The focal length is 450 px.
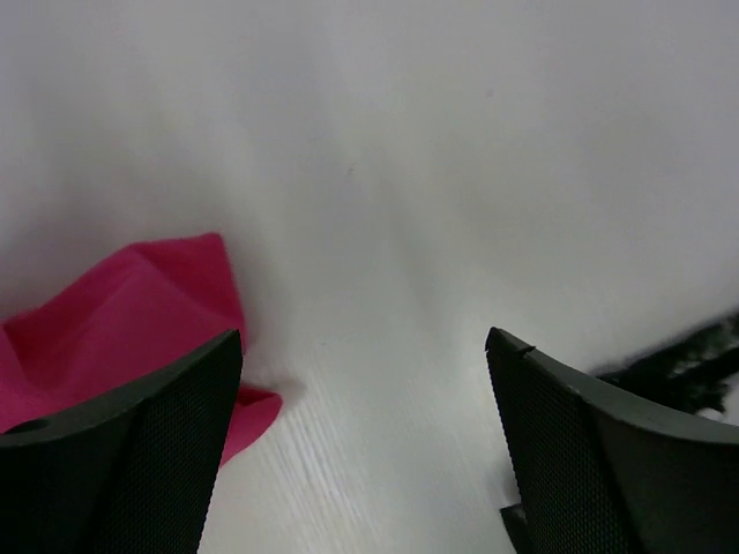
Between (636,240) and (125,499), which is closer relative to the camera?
(125,499)

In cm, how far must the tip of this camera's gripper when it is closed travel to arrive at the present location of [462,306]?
15.7

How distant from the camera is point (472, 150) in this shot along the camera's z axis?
0.976ft

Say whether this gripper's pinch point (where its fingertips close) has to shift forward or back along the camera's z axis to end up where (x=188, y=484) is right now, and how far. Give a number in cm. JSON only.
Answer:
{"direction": "back", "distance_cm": 4.2}

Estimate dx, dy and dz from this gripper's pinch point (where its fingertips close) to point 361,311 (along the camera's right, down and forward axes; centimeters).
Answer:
(-0.2, 0.1, 15.1)

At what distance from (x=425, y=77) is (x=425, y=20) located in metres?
0.041

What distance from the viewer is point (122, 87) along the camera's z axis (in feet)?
1.078

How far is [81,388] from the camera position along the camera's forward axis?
0.841 feet

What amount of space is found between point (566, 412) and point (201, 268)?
0.260m

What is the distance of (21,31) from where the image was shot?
13.41 inches

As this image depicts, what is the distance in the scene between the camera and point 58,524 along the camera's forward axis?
0.065m

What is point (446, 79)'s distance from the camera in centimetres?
30.2

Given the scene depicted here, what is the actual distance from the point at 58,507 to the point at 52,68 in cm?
38.5

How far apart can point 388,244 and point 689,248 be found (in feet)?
0.619

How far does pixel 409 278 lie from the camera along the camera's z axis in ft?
0.977

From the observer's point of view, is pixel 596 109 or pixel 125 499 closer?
pixel 125 499

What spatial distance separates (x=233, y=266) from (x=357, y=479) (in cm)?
16.5

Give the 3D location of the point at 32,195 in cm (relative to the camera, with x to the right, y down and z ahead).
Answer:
(-24.9, -6.2, 33.3)

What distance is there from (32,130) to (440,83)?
0.994 feet

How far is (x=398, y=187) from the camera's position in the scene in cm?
30.2

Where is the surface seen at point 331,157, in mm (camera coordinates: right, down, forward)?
(-24, -82, 308)

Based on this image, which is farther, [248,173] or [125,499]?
[248,173]

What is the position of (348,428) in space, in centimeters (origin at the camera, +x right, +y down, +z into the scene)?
(-1.3, 9.9, 29.7)

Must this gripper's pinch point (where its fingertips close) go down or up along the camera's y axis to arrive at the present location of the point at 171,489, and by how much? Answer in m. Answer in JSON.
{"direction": "down", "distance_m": 0.026}

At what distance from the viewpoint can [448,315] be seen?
294 mm
